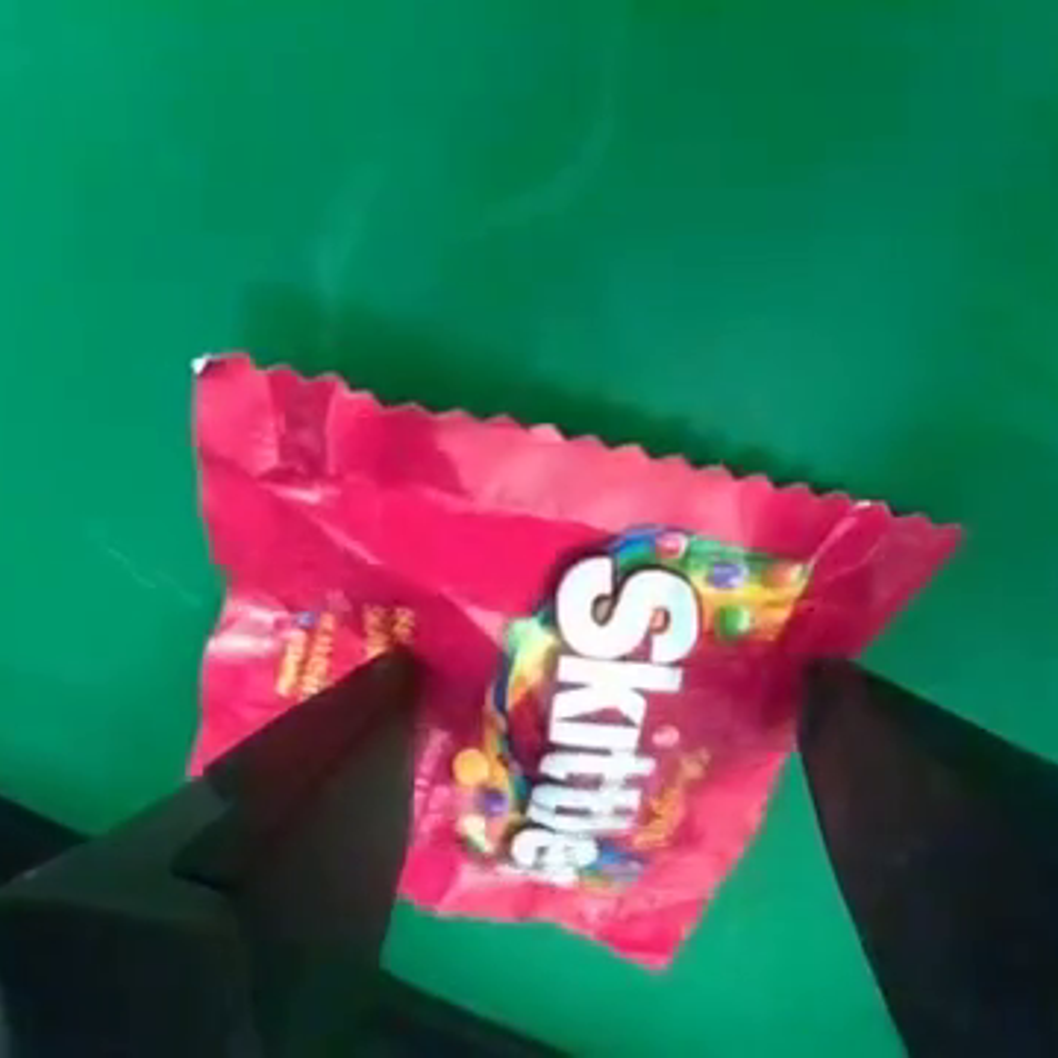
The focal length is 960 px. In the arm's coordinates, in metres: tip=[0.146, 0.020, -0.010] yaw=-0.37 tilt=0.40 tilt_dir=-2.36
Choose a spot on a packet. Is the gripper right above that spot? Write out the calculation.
Packet: at (612, 589)
Spot straight below the gripper: (625, 703)
Offset right in the picture ≈ -0.002 m
Offset up in the picture ≈ 0.021 m
Picture right, in the arm's axes = (cos(yaw), sin(yaw)) = (cos(-0.37), sin(-0.37)) = (0.932, -0.362)
Picture up, in the arm's axes = (-sin(yaw), cos(yaw)) = (0.362, 0.932)
Move = offset right · picture right + offset up · picture up = -0.002 · (0.932, -0.362) + 0.021 · (0.362, 0.932) = (0.006, 0.020) m
Target = tip + move = (0.146, 0.020) + (0.006, 0.020) = (0.152, 0.040) m
Length of the move = √(0.006² + 0.020²) = 0.021 m
Lined up (within 0.02 m)? 0.021 ≥ 0.02, so no
